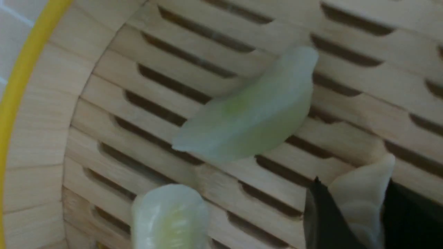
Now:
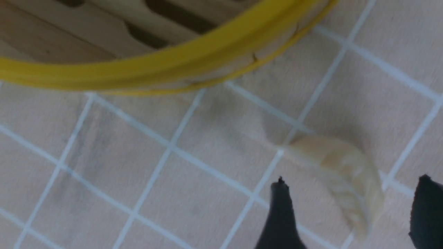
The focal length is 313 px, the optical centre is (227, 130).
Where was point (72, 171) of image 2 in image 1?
out of view
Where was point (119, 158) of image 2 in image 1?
out of view
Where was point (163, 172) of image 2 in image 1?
out of view
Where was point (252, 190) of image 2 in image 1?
out of view
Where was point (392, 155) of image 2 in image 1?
out of view
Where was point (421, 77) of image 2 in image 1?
out of view
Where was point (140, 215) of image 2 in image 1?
out of view
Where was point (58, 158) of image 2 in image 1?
out of view
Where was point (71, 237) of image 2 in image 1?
out of view
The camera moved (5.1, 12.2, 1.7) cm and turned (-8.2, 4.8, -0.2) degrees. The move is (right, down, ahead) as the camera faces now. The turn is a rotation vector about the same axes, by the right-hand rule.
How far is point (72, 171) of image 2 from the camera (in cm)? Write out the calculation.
Match in image 1: out of view, so can't triangulate
Depth ≈ 17.0 cm
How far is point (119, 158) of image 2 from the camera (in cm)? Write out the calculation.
Match in image 1: out of view, so can't triangulate
Depth ≈ 16.6 cm
